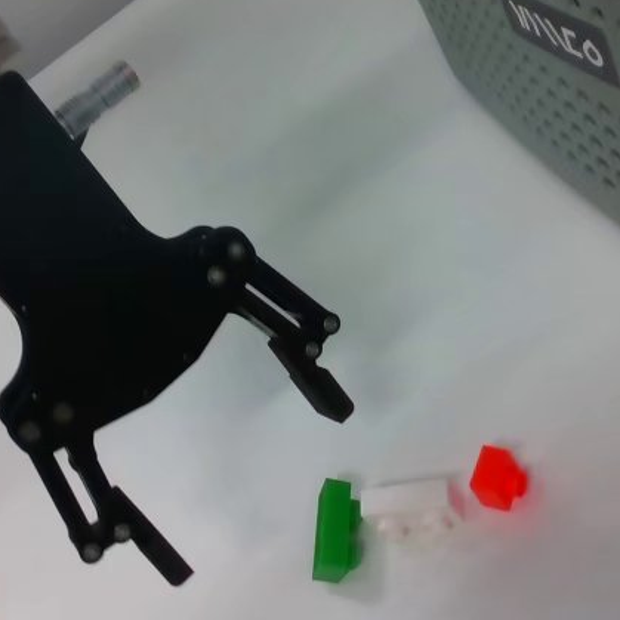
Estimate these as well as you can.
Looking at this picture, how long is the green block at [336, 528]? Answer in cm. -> 3.4 cm.
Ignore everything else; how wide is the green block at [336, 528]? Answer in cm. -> 1.4 cm.
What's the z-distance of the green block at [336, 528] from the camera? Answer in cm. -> 30.8 cm.
